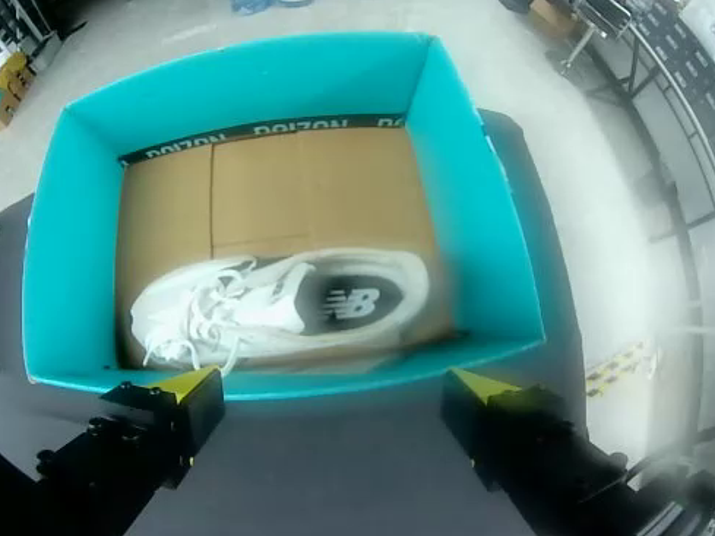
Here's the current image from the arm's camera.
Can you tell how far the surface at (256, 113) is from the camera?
It's 306 mm away.

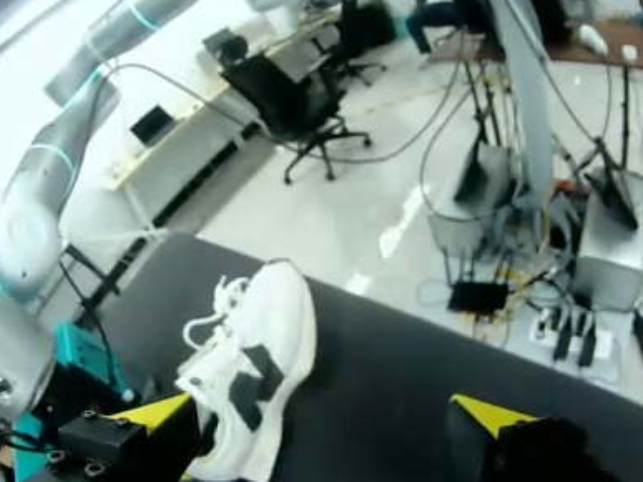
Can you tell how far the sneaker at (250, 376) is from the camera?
It's 374 mm away.

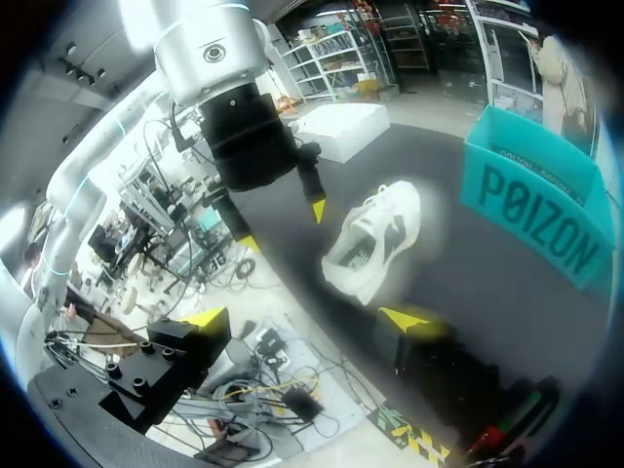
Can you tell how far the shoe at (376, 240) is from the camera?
It's 315 mm away.

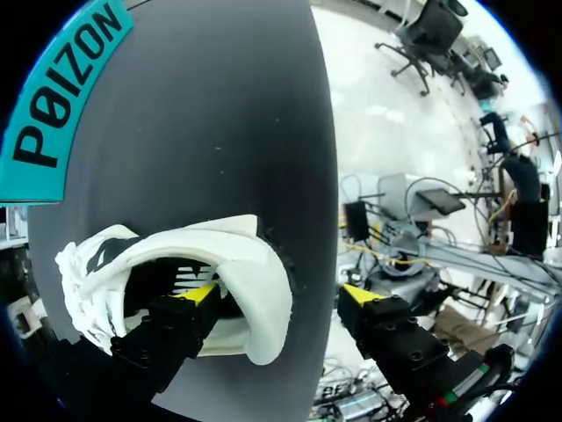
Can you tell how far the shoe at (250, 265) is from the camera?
It's 83 mm away.

